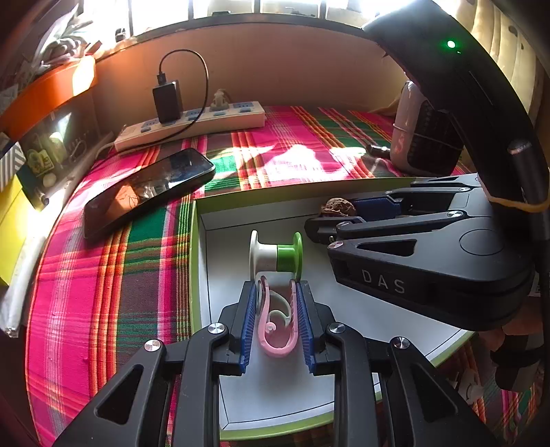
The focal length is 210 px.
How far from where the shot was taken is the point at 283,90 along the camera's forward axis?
0.394 m

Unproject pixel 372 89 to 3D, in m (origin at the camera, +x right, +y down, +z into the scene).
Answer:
(0.240, -0.357, 0.393)

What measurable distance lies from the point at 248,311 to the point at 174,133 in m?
0.301

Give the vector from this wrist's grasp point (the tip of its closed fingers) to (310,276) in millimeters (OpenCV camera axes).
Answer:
(25, -5, 15)

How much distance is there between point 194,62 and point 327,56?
0.288m

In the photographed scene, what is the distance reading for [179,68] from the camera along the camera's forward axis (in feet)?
1.025

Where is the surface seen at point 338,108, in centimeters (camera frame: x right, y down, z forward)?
(14.7, -29.1, 41.4)

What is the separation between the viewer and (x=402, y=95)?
0.613 ft

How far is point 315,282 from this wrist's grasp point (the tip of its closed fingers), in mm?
31

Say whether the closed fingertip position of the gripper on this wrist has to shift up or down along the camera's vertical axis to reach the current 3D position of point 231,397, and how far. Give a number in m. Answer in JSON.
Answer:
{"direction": "down", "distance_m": 0.058}

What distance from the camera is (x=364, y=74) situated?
36.5 centimetres

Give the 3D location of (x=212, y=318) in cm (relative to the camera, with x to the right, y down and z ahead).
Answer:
(-4.0, 5.3, 12.3)

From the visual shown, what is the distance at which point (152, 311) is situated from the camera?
0.124 metres

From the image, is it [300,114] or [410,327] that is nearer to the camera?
[410,327]

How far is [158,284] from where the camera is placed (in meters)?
0.137

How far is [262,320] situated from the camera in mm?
107

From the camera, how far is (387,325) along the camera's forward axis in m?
0.122

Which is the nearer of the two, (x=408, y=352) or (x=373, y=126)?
(x=408, y=352)

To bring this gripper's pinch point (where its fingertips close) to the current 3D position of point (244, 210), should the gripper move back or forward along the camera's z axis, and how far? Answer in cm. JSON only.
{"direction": "forward", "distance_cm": 2.8}

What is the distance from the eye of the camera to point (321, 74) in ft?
1.211

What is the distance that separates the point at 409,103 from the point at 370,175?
0.358ft

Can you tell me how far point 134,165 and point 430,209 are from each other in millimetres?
341

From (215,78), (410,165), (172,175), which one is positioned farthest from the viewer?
(215,78)

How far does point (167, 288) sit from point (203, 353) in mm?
90

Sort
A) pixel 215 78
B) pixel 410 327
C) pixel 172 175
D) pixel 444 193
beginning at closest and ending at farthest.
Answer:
1. pixel 444 193
2. pixel 410 327
3. pixel 172 175
4. pixel 215 78

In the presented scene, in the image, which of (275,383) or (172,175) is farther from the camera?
(172,175)

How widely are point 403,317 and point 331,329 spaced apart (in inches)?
3.48
